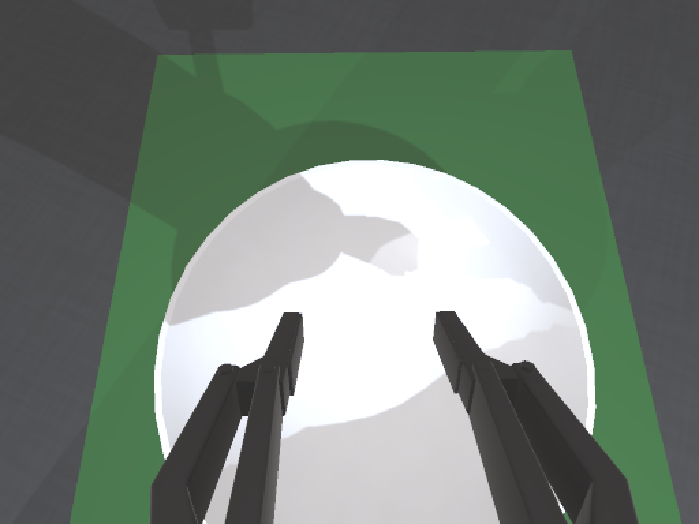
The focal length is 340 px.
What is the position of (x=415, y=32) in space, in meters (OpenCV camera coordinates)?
(0.054, -0.186, 0.272)

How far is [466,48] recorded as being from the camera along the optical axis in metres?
0.27

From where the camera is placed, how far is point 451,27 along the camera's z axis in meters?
0.27

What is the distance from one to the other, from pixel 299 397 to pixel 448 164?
0.18 meters

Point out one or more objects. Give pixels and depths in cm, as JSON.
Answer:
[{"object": "bowl", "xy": [370, 336], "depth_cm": 20.2}]

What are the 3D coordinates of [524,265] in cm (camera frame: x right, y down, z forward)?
(8.9, 0.2, 17.0)

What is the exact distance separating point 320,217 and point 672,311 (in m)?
0.23

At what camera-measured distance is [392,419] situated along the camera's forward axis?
190 mm

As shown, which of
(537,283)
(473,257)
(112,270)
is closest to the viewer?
(537,283)

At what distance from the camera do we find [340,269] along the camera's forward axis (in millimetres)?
211

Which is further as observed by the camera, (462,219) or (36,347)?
(36,347)

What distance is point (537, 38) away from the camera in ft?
0.88

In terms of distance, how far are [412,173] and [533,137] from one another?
0.428 ft

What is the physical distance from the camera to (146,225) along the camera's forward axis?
0.745 feet

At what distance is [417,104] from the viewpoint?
25.2cm

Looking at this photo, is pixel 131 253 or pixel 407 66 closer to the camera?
pixel 131 253

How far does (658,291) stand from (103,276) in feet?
1.17

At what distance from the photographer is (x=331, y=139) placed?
0.24 meters
